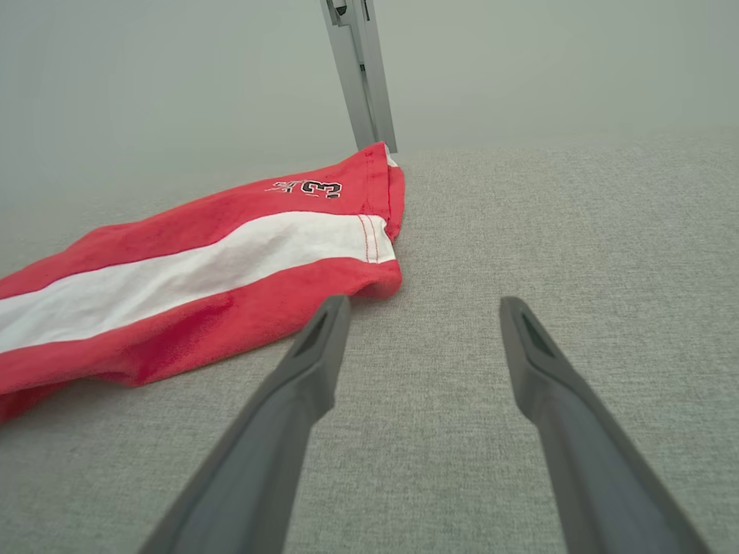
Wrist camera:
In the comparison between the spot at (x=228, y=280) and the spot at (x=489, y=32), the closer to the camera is the spot at (x=228, y=280).
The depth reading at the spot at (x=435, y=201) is 0.295m.
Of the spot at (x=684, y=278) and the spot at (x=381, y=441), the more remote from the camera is the spot at (x=684, y=278).
